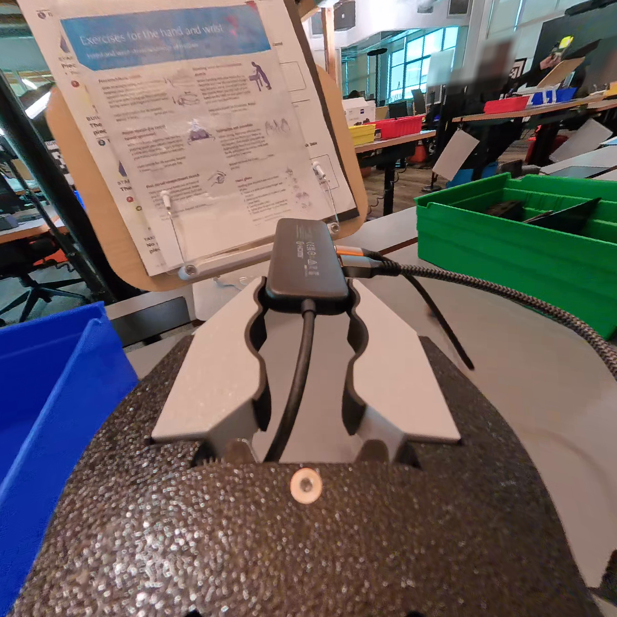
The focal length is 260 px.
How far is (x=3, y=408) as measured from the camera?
10.70 inches

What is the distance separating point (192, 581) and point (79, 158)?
1.238 ft

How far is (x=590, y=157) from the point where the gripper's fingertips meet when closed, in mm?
1340

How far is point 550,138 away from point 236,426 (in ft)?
15.132

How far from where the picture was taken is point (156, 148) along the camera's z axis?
0.292 m

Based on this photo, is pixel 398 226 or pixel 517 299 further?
pixel 398 226

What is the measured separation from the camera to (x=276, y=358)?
312mm

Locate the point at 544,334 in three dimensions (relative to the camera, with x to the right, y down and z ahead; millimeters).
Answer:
(262, 29, 287)

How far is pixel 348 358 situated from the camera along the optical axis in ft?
0.973

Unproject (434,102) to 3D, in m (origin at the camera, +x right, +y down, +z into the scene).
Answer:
(1.994, -3.250, 4.081)

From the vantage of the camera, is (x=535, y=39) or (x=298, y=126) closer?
(x=298, y=126)

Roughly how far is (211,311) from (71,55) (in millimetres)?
313

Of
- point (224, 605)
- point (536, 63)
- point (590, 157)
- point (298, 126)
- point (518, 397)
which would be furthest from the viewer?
point (536, 63)

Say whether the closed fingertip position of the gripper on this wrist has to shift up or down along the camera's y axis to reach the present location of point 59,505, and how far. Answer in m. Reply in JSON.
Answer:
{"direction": "down", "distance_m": 0.054}

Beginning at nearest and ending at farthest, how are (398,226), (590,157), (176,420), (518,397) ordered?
(176,420) → (518,397) → (398,226) → (590,157)

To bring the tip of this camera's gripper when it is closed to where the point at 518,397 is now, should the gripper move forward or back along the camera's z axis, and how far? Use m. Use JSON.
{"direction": "forward", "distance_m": 0.079}

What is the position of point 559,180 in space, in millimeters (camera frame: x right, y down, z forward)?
(392, -200, 404)

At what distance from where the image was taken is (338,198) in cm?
36.5

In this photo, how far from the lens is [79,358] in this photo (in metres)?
0.202

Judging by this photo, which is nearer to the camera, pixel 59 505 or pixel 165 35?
pixel 59 505

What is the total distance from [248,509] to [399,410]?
42 mm

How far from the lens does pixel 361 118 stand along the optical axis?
2117 millimetres

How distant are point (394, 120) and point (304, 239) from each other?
230.4 cm

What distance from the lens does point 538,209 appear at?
439 mm

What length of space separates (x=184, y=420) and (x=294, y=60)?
0.449 m

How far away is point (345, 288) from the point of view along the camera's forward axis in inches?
4.85

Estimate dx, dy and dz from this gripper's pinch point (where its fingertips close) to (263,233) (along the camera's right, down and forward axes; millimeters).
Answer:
(-57, -81, 175)
